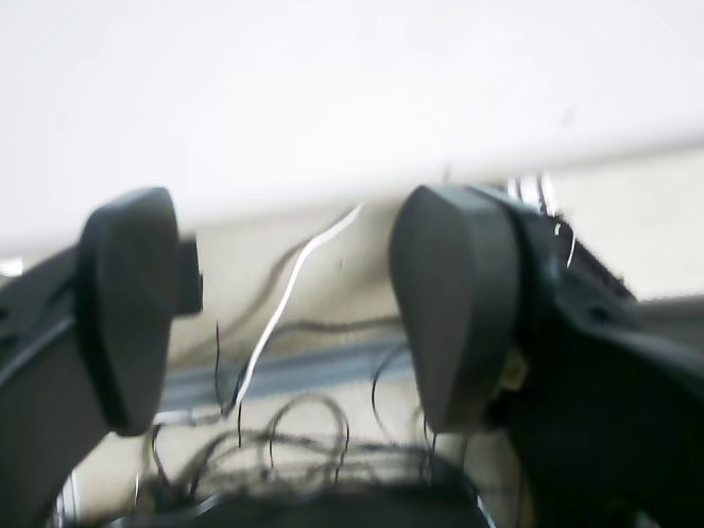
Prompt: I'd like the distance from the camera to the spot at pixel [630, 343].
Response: About 72 mm

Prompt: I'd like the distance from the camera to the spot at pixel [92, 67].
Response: About 182 mm

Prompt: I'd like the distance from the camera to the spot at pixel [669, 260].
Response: About 894 mm

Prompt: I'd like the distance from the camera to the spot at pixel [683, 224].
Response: About 898 mm

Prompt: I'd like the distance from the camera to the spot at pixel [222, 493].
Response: About 903 mm

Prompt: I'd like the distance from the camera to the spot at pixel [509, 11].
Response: About 169 mm

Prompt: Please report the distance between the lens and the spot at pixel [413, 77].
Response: About 170 mm

